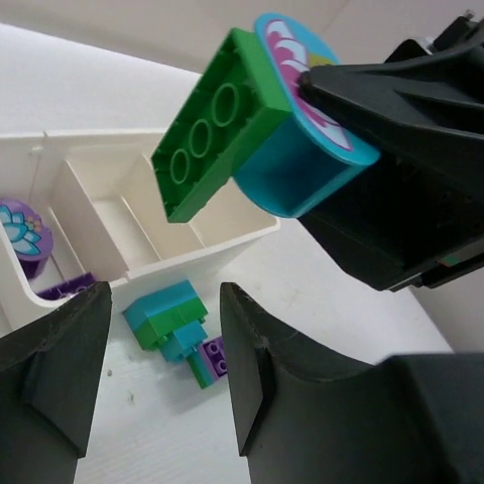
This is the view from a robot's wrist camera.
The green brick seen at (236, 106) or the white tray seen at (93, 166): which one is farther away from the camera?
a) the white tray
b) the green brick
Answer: a
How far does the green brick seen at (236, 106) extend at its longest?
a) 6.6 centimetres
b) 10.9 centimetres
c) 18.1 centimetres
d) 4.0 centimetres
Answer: a
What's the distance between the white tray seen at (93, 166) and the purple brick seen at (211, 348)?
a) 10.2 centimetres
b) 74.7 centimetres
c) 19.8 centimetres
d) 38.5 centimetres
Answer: c
